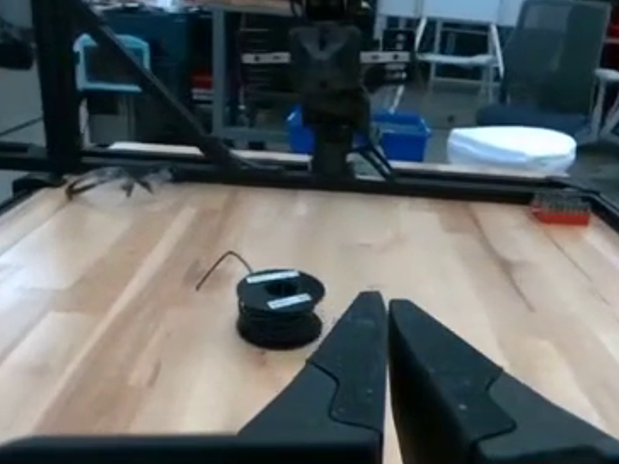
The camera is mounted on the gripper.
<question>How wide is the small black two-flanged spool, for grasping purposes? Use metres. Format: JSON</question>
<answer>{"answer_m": 0.055}</answer>
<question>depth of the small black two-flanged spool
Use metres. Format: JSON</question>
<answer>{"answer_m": 0.423}</answer>
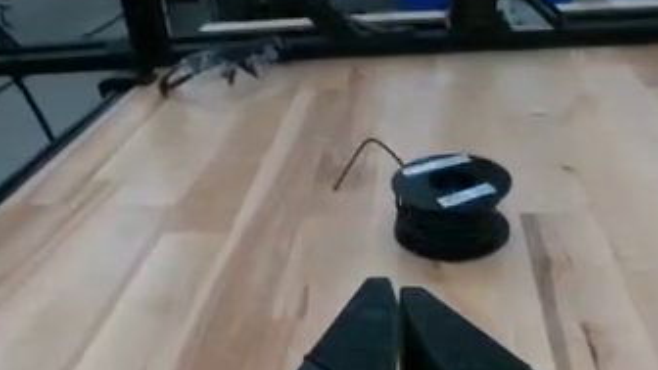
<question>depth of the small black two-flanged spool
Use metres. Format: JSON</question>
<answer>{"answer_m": 0.368}</answer>
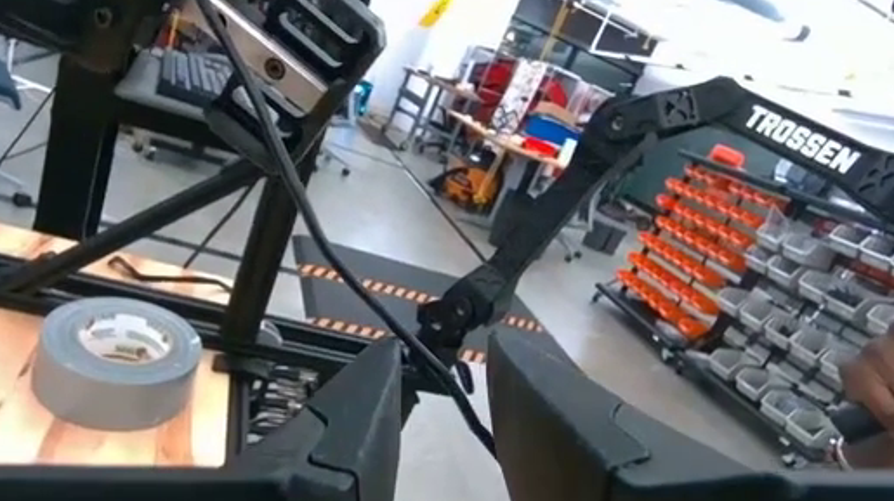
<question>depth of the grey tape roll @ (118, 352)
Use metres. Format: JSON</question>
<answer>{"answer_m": 0.508}</answer>
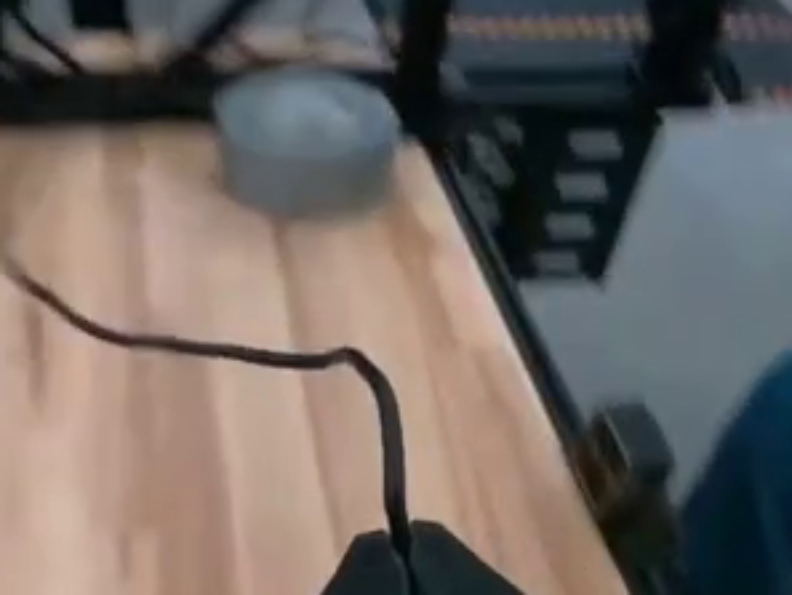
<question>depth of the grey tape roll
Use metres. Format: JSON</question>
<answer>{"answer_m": 0.650}</answer>
